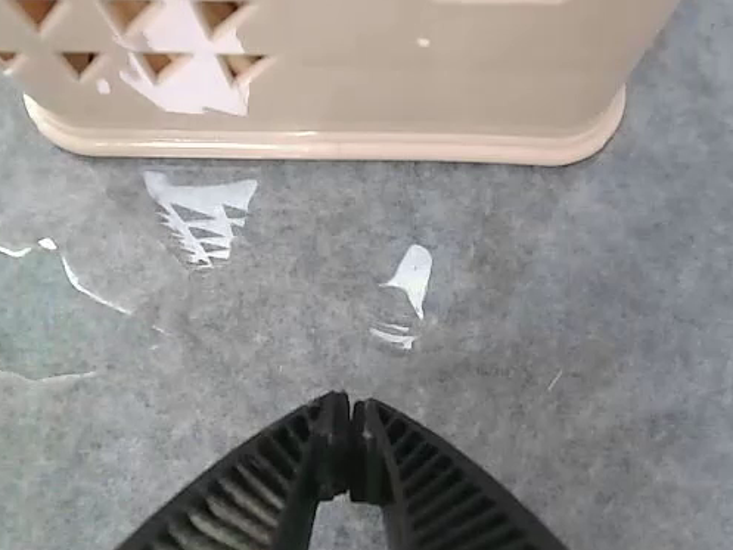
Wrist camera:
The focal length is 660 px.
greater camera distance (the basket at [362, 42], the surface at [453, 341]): surface at [453, 341]
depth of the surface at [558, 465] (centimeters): 14.7
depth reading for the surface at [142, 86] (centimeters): 14.7
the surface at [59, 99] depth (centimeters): 15.5
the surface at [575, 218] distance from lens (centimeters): 16.3
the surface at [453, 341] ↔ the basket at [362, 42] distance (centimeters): 7.0
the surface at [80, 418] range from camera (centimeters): 15.8
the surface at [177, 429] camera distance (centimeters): 15.5
